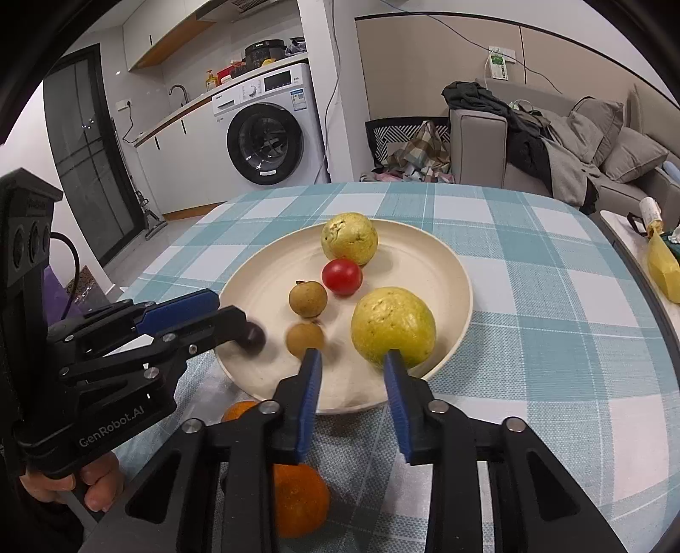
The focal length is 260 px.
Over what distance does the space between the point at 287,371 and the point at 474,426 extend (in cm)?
13.5

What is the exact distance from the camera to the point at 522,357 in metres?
0.15

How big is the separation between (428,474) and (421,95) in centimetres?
199.6

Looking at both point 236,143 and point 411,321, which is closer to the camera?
point 411,321

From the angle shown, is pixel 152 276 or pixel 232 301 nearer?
pixel 232 301

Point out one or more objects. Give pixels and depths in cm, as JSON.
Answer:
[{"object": "tomato", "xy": [342, 277], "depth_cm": 19.9}, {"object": "plate", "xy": [461, 281], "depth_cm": 17.9}]

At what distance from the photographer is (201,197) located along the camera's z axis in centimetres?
171.3

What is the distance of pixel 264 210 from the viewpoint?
40.3 cm

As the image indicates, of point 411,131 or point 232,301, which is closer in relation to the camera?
point 232,301

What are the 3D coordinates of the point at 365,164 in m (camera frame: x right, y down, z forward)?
(0.090, -0.894, 1.646)

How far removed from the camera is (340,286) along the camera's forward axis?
0.20 m

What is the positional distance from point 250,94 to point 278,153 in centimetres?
46.8

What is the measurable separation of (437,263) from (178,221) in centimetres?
251.0

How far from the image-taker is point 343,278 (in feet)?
0.65

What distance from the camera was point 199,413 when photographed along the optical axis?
15.3cm

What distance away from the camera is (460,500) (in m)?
0.04

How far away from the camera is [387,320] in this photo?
0.13m

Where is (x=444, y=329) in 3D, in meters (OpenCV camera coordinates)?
(0.062, 0.024, 0.167)
